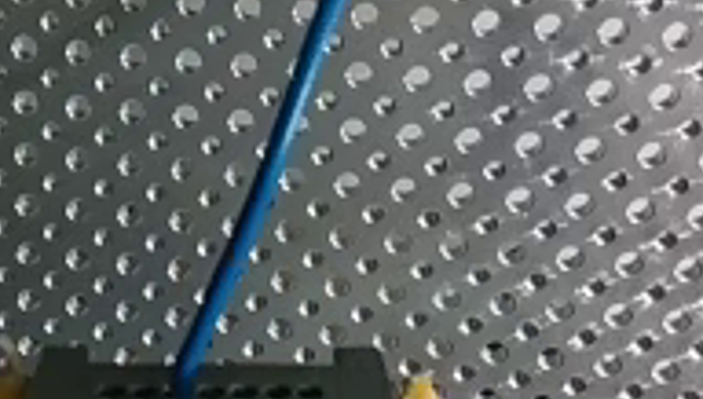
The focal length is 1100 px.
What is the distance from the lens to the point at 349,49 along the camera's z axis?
0.384 meters

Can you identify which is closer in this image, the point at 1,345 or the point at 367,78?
the point at 367,78

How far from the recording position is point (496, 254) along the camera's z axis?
40.8 centimetres

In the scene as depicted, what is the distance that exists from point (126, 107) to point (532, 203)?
0.149 meters

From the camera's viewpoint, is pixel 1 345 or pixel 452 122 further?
pixel 1 345

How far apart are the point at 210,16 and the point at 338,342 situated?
132 millimetres

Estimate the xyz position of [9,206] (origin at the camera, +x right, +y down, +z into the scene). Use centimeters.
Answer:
(-13.0, 0.2, 40.7)

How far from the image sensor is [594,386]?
42.4cm

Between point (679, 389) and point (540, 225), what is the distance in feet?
0.269

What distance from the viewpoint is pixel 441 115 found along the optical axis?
394mm

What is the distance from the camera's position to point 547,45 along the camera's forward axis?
38.3 cm

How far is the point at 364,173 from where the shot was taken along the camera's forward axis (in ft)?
1.309

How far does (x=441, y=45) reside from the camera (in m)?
0.384

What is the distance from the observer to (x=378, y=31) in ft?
1.255

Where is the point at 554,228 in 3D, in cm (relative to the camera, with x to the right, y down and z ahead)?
(7.1, 1.1, 40.5)

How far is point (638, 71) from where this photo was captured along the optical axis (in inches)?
15.23

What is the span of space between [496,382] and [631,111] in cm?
11.1

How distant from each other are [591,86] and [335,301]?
11.7 cm

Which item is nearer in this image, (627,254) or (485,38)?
(485,38)

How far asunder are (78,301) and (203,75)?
10.5 centimetres

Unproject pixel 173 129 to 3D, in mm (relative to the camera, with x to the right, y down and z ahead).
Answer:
(-64, -25, 395)
